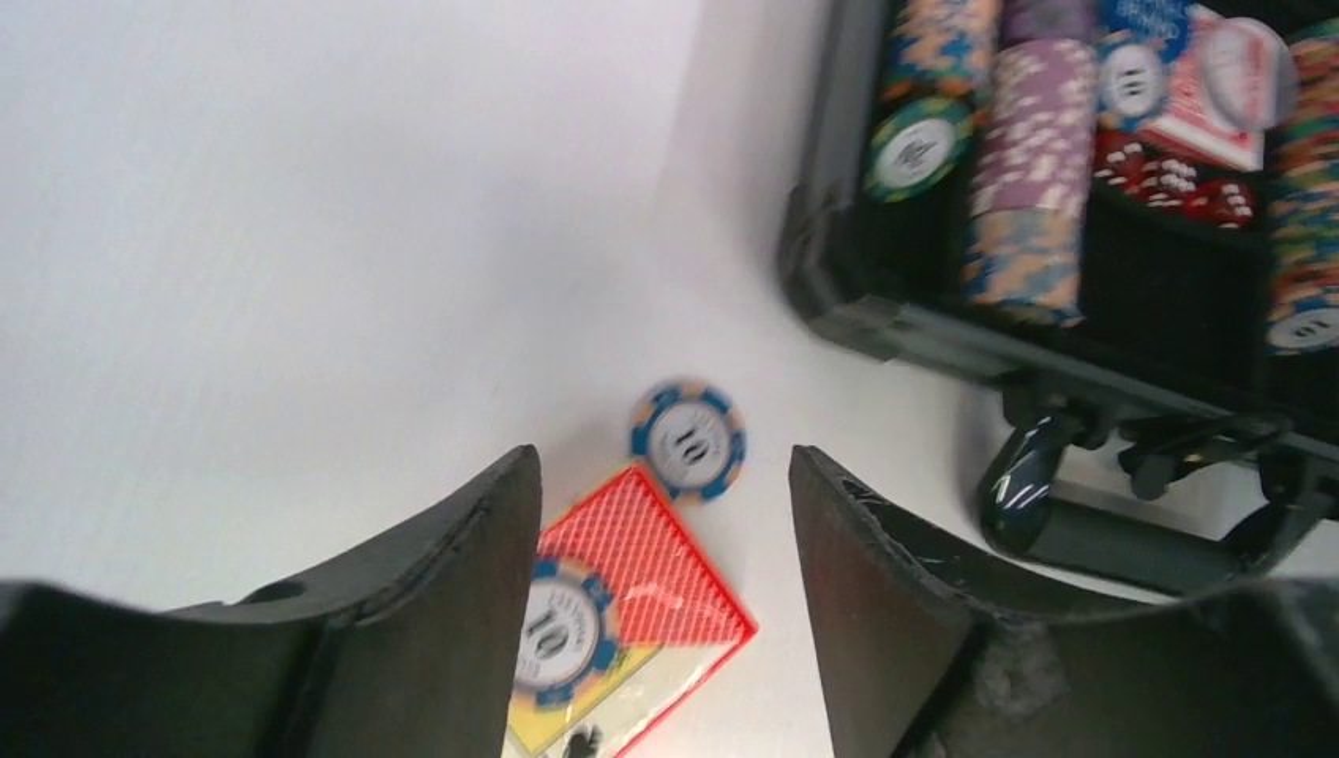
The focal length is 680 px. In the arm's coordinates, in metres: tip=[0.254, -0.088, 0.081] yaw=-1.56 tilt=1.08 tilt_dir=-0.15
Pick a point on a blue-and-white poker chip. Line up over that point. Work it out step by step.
Blue-and-white poker chip: pixel (686, 422)
Where the gripper would land: (613, 472)
Error right in the image ≈ 0.028 m
Error up in the image ≈ 0.018 m
Image right, in the arm's axes = (cos(yaw), sin(yaw)) = (cos(-1.56), sin(-1.56)) = (0.011, -1.000)
Image up, in the arm's axes = (-sin(yaw), cos(yaw)) = (1.000, 0.011)
Move = error right · image right + error up · image up = 0.028 · (0.011, -1.000) + 0.018 · (1.000, 0.011) = (0.018, -0.028) m
Goal = tip + move = (0.254, -0.088) + (0.018, -0.028) = (0.272, -0.116) m
Length of the move = √(0.018² + (-0.028)²) = 0.033 m
Lined up to begin with (within 0.02 m)? 0.033 ≥ 0.02, so no
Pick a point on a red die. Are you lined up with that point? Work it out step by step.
Red die: pixel (1219, 206)
Where the gripper would land: (613, 472)
Error right in the image ≈ 0.258 m
Error up in the image ≈ 0.114 m
Image right, in the arm's axes = (cos(yaw), sin(yaw)) = (cos(-1.56), sin(-1.56)) = (0.011, -1.000)
Image up, in the arm's axes = (-sin(yaw), cos(yaw)) = (1.000, 0.011)
Move = error right · image right + error up · image up = 0.258 · (0.011, -1.000) + 0.114 · (1.000, 0.011) = (0.117, -0.257) m
Goal = tip + move = (0.254, -0.088) + (0.117, -0.257) = (0.371, -0.345) m
Length of the move = √(0.117² + (-0.257)²) = 0.282 m
Lined up (within 0.02 m)? 0.282 ≥ 0.02, so no
